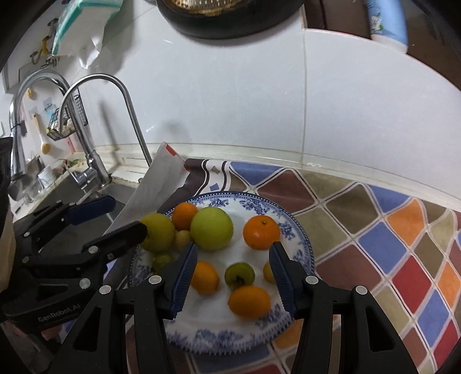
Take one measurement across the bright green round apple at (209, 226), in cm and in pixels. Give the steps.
True span ≈ 4.9 cm
Opposite edges: (196, 213), (227, 244)
Span in pixels = √((227 − 196)² + (244 − 213)²) = 44 px
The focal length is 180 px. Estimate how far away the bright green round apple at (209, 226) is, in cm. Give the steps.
Distance = focal length × true span ÷ span in pixels = 180 × 4.9 ÷ 44 = 20.0 cm
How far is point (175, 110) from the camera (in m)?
0.29
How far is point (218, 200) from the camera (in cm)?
26.4
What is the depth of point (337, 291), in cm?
6.7
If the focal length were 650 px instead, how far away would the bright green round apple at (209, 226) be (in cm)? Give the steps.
Distance = focal length × true span ÷ span in pixels = 650 × 4.9 ÷ 44 = 72.4 cm
